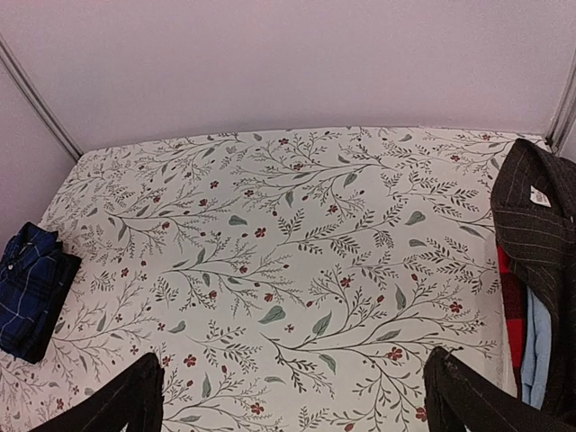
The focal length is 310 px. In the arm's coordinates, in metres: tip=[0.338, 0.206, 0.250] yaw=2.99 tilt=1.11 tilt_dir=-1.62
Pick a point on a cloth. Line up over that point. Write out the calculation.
Cloth: pixel (130, 400)
Where the gripper would land: (341, 401)
Offset right in the picture ≈ -0.043 m
Offset up in the picture ≈ -0.015 m
Picture right, in the arm's axes = (cos(yaw), sin(yaw)) = (cos(2.99), sin(2.99)) = (-0.989, 0.151)
Picture up, in the arm's axes = (-sin(yaw), cos(yaw)) = (-0.151, -0.989)
Move = offset right · picture right + offset up · picture up = -0.043 · (-0.989, 0.151) + (-0.015) · (-0.151, -0.989) = (0.045, 0.008) m
Goal = tip + move = (0.338, 0.206) + (0.045, 0.008) = (0.383, 0.214) m
Length of the move = √(0.045² + 0.008²) = 0.046 m
Lined up to begin with (within 0.02 m)? 0.046 ≥ 0.02, so no
